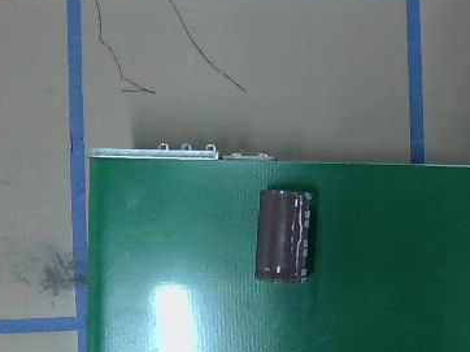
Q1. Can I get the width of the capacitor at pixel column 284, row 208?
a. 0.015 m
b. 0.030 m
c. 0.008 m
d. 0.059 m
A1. b

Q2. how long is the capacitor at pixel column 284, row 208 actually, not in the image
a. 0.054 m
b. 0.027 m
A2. a

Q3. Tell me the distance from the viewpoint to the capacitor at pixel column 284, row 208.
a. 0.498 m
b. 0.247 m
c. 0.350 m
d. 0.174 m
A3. c

